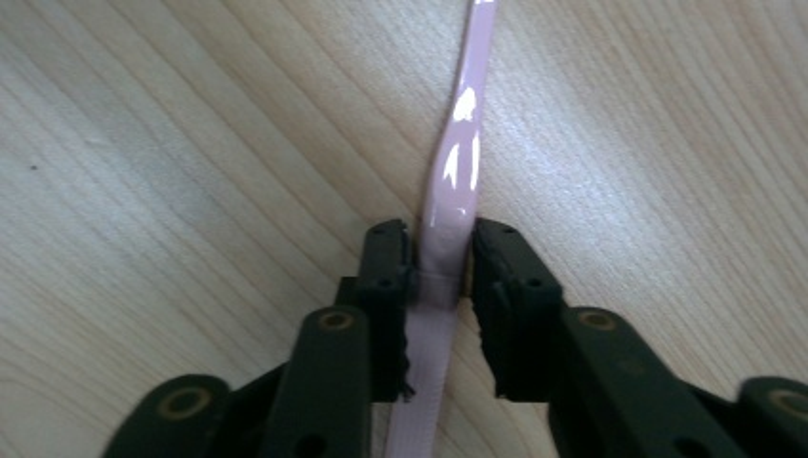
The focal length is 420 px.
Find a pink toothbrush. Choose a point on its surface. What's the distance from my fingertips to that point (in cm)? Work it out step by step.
Where the fingertips would meet: pixel (436, 252), depth ≈ 11.2 cm
Pink toothbrush: pixel (450, 208), depth ≈ 8.9 cm
Forward = object depth − fingertip depth = 8.9 − 11.2 = -2.3 cm
Right of the fingertips ≈ 0.1 cm
Down from the fingertips ≈ -1.1 cm
Total distance = √(forward² + right² + down²) = √((-2.3)² + 0.1² + (-1.1)²) = 2.6 cm
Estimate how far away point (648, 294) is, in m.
0.112
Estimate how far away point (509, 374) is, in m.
0.074
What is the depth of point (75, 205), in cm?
10.7
